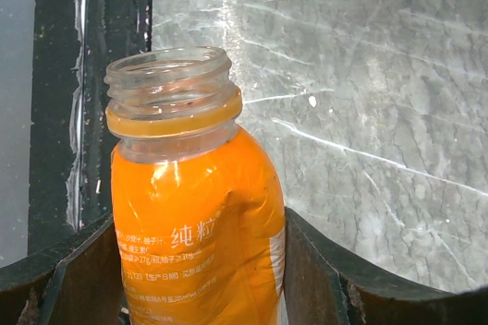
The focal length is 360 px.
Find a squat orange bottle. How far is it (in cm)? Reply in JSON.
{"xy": [191, 258], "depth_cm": 9.8}
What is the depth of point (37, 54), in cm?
33.8
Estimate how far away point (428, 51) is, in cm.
25.3
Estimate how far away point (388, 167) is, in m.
0.255
